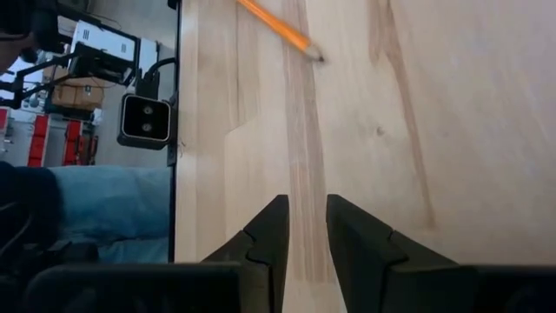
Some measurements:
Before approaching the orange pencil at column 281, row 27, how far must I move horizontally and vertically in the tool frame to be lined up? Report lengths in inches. 0.4 to the left and 2.8 up
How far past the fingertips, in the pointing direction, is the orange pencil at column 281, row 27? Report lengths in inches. 3.7
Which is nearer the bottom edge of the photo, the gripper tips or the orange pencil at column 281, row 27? the gripper tips
